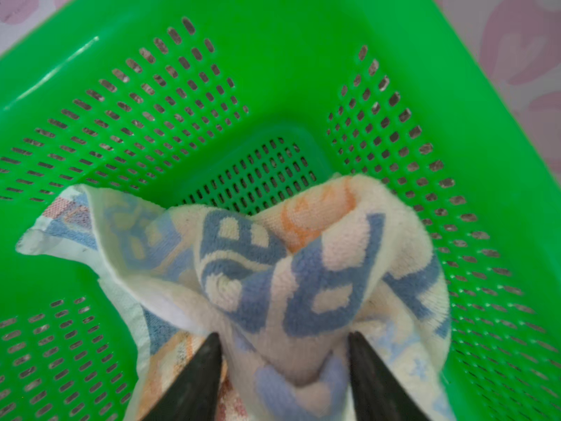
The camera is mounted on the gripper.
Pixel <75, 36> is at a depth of 0.091 m.
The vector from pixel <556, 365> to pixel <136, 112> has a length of 0.211 m.
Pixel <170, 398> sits 0.064 m from the camera.
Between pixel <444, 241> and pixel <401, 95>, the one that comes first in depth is pixel <401, 95>.
